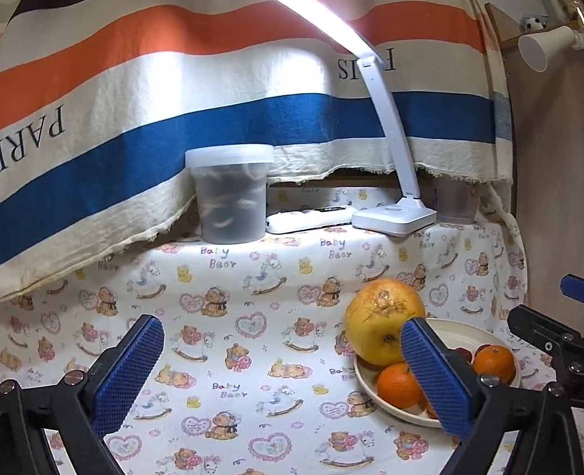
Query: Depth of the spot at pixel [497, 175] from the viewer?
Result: 30.9 centimeters
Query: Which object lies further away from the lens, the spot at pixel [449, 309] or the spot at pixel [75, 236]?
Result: the spot at pixel [449, 309]
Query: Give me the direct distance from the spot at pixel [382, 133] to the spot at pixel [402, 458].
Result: 39.8 centimeters
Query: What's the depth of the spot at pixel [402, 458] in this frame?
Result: 16.4 centimeters
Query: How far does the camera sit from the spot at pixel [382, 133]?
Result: 38.0 centimeters
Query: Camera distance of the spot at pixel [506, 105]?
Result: 27.1 centimeters
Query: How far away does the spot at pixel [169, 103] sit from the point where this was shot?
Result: 25.6 centimeters
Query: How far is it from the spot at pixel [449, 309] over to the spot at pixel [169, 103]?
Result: 45.1 centimeters
